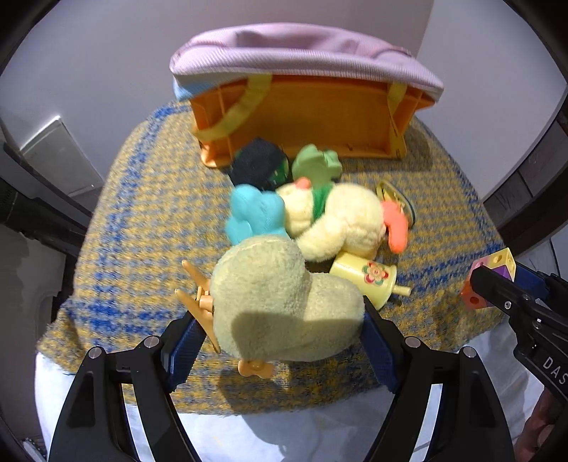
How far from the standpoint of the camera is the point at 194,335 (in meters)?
0.082

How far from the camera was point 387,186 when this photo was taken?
0.227 metres

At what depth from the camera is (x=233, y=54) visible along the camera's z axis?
12.8 centimetres

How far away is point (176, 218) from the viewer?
215 millimetres

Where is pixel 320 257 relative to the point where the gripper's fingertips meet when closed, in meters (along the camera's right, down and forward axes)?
(0.028, -0.019, 0.035)

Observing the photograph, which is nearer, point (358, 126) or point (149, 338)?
point (149, 338)

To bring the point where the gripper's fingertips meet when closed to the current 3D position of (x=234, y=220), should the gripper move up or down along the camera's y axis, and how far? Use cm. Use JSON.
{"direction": "up", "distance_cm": 4.9}

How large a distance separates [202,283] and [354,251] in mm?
118

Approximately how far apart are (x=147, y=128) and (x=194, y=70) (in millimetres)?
240

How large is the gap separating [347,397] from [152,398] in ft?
0.524

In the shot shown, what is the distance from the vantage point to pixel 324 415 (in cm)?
13.4

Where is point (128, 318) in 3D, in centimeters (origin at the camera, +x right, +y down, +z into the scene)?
(-15.4, 8.1, 16.5)

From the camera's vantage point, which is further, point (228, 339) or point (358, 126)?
point (358, 126)

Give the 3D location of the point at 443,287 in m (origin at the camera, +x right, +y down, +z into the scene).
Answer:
(0.179, 0.056, 0.191)

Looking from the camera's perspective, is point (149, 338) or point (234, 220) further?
point (234, 220)

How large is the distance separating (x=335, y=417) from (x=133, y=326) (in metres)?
0.203

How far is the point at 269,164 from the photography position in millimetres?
193

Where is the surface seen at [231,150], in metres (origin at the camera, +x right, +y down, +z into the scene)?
(-0.058, -0.097, 0.227)

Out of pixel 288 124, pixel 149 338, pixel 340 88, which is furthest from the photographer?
pixel 288 124

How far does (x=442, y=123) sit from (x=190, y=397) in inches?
22.65

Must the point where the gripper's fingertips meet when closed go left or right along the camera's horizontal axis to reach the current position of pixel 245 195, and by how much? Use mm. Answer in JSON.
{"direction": "left", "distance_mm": 30}

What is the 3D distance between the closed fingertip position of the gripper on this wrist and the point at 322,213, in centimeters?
7.7

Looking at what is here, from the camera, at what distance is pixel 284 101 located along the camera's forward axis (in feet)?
0.615

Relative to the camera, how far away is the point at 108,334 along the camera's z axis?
155 millimetres

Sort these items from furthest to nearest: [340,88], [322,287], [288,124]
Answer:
[288,124] → [340,88] → [322,287]

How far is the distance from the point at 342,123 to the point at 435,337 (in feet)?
0.825

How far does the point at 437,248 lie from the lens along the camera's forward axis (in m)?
0.217
